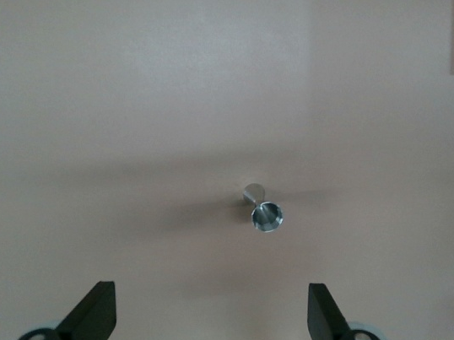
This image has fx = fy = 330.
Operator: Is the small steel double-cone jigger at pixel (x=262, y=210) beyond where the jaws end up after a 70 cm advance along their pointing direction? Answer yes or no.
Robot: No.
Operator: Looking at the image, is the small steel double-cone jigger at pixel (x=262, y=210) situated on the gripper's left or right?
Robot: Right.
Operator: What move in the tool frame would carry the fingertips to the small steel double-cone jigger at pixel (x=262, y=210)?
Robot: Right: 5.4 cm, then down: 3.8 cm, then forward: 34.1 cm.
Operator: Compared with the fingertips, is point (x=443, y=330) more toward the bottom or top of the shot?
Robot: Bottom.
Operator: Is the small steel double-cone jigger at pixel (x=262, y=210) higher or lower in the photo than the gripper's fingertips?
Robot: Higher.
